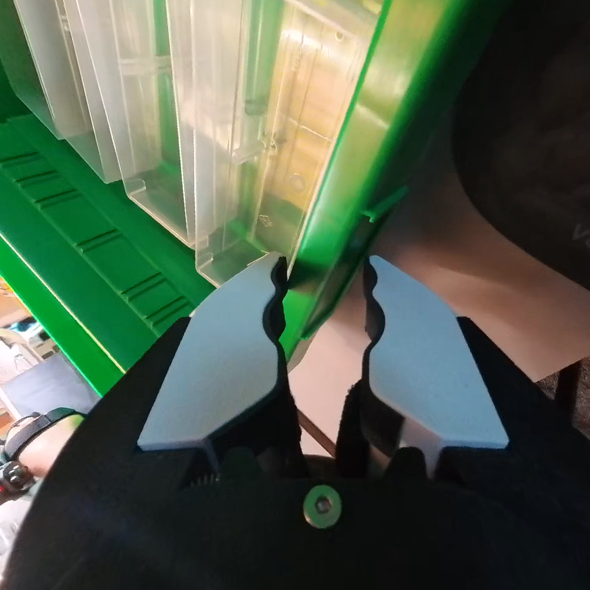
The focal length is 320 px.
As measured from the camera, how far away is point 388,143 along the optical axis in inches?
2.94

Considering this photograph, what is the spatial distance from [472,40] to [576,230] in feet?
0.180

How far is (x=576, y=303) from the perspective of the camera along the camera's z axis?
0.338ft

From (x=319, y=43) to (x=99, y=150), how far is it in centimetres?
17.0

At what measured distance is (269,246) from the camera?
19.0 cm

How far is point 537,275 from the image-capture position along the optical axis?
4.22 inches

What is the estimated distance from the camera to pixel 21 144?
0.263m

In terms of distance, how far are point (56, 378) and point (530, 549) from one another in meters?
0.784

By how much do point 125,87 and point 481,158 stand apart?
0.190 meters

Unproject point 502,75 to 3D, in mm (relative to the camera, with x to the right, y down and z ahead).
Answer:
(51, -54, 73)

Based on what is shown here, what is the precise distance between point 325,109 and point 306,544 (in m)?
0.135

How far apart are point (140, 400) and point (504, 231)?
0.110 meters

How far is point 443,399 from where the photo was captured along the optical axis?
2.67 inches

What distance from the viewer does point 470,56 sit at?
0.235ft

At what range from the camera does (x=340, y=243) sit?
101 mm

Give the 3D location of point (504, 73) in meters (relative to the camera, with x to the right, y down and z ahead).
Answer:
(0.052, -0.054, 0.072)

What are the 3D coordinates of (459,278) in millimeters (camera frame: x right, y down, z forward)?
(70, -7, 129)

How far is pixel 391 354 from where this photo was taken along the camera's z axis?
7.9cm
